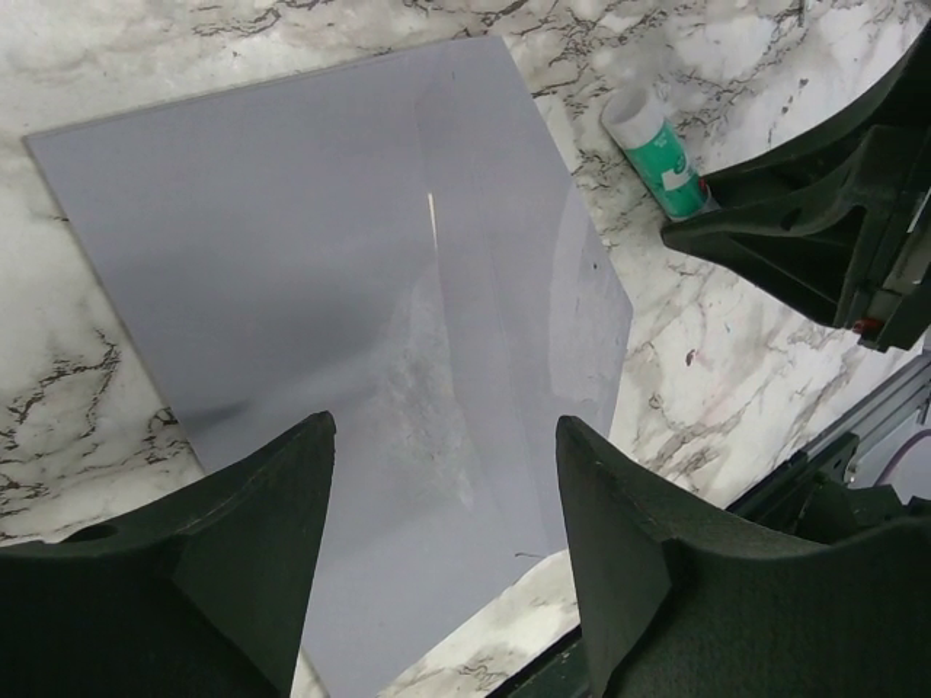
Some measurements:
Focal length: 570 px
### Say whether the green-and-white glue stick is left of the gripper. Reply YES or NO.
NO.

